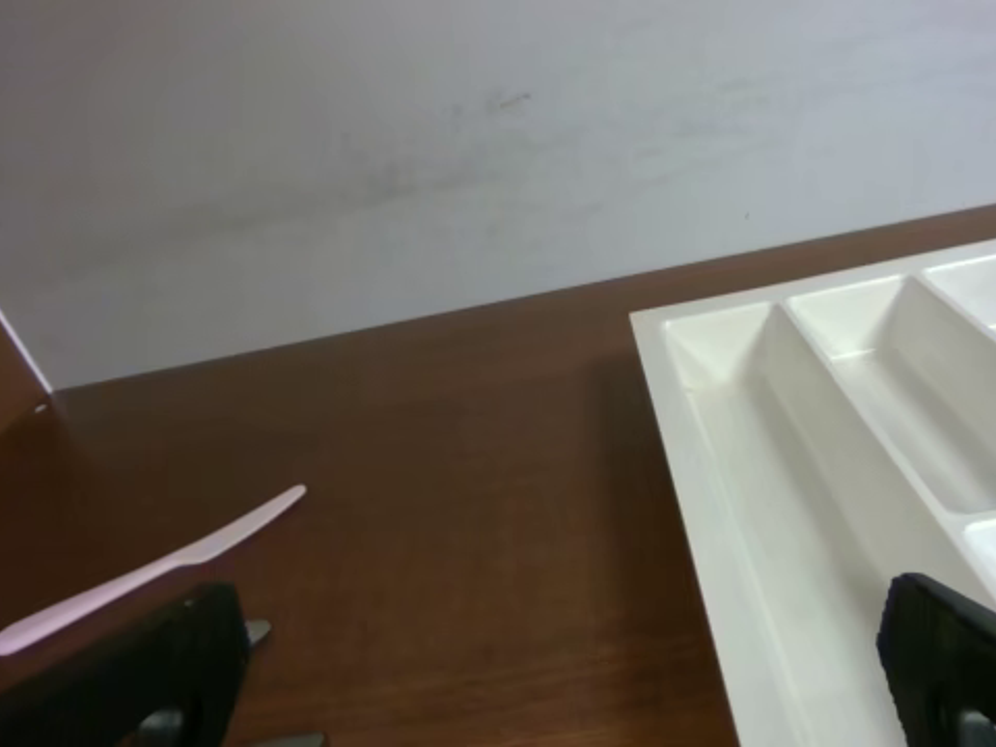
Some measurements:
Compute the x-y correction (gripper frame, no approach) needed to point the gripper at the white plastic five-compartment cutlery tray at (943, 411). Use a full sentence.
The gripper should go 20.4 cm to the right and 10.7 cm down.
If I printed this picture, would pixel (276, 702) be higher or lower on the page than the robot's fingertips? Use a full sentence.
Pixel (276, 702) is lower in the picture.
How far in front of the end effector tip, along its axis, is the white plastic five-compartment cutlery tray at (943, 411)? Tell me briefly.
Something like 24.9 cm.
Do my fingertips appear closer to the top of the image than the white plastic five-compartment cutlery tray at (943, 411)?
No.
